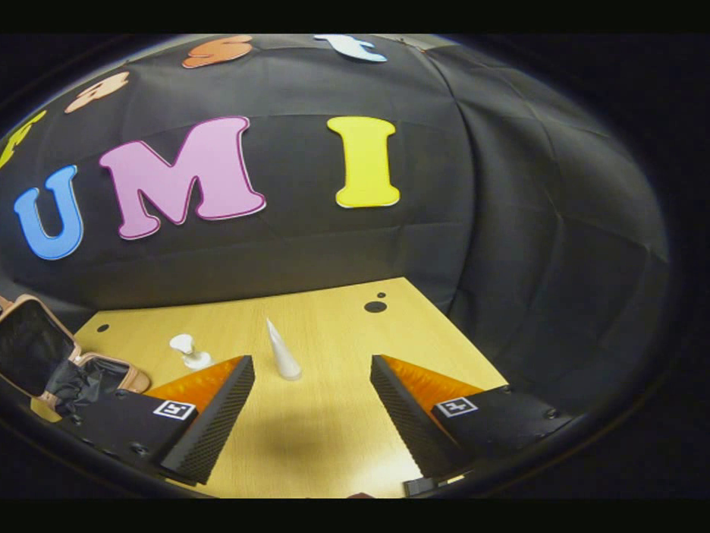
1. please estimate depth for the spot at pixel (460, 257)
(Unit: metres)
0.677 m
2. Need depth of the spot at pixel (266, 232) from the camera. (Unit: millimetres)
476 mm
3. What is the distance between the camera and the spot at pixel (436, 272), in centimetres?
68.3 cm
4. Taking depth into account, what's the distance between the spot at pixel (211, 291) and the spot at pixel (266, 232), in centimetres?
24.8 cm
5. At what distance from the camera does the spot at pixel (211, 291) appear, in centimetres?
51.8 cm
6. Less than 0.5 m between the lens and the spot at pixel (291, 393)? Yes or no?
yes
